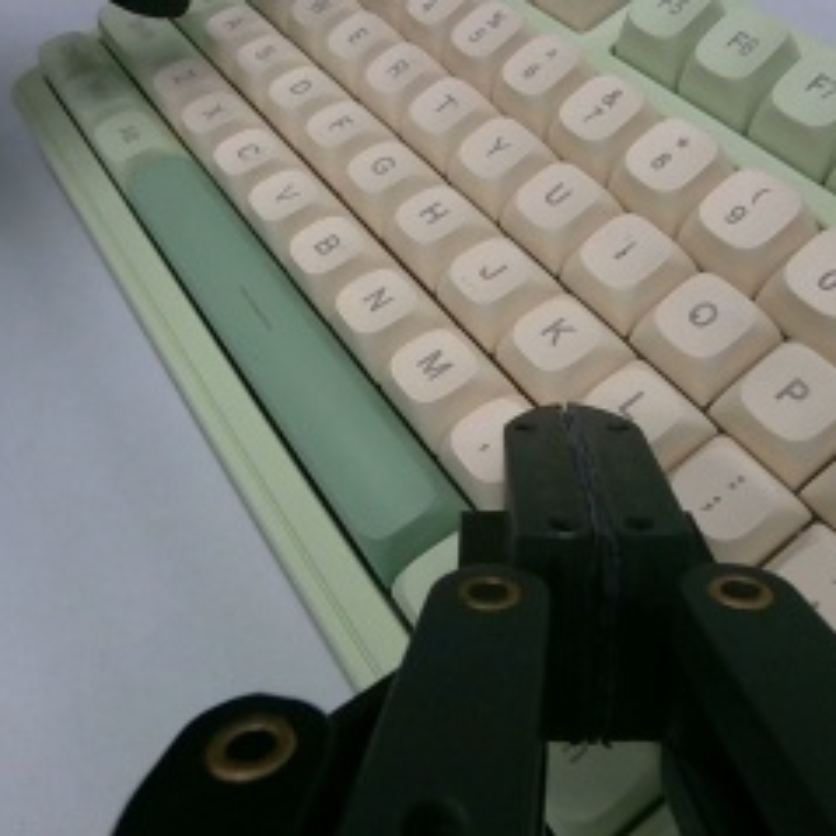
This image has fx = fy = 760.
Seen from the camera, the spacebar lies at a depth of 4.7 in.
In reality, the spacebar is 0.7 in wide.
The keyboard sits 5.7 in from the camera.
